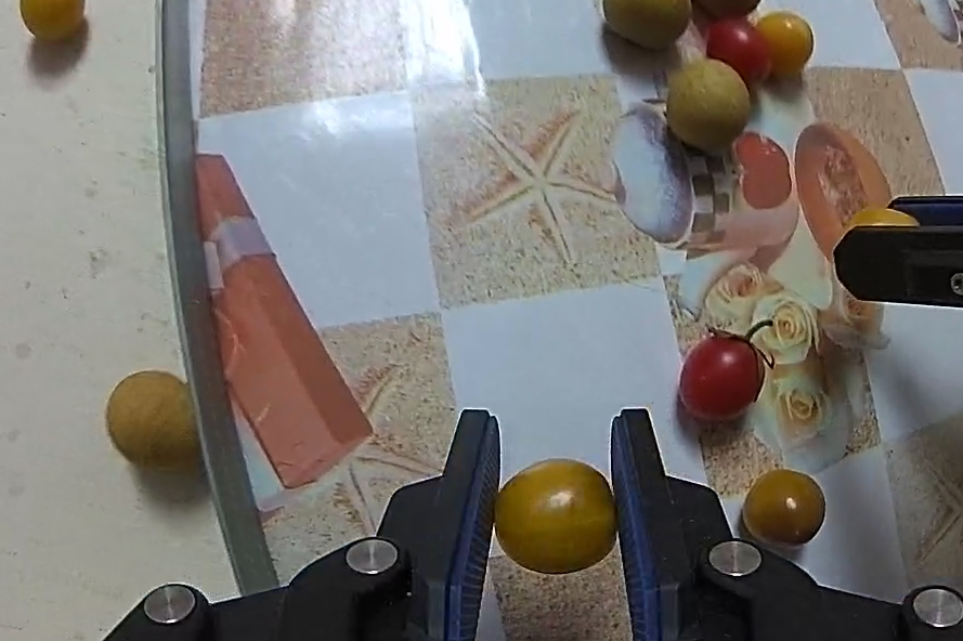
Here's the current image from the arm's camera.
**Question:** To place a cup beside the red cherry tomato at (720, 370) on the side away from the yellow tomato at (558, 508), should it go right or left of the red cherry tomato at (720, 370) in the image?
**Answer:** right

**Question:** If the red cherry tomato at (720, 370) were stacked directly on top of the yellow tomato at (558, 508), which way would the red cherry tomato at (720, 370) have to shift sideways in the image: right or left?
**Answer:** left

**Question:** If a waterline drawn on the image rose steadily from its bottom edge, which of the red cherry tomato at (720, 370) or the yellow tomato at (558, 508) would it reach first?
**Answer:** the yellow tomato

